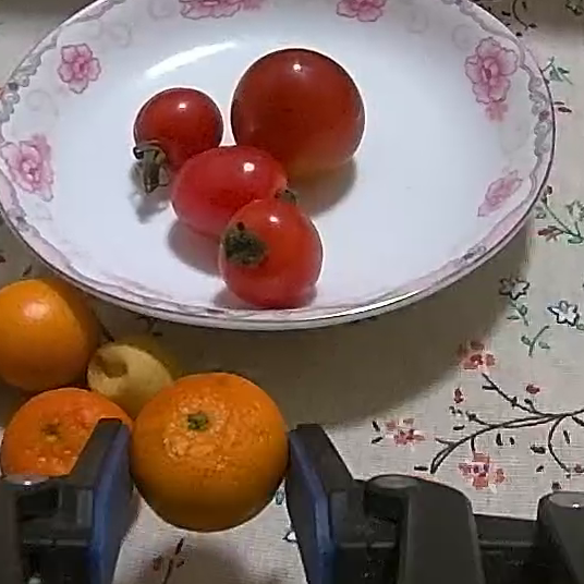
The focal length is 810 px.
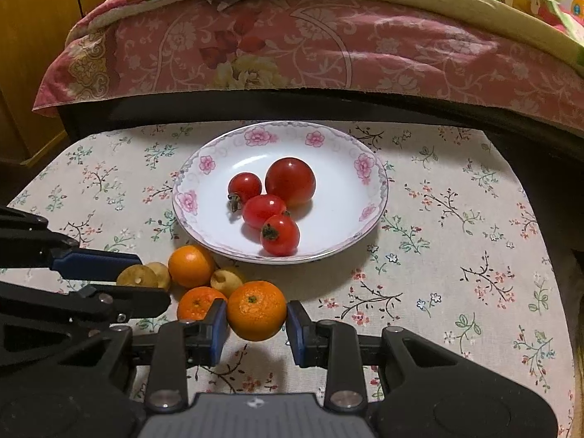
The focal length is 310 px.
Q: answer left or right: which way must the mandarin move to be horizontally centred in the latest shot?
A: Right
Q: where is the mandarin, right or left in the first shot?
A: Left
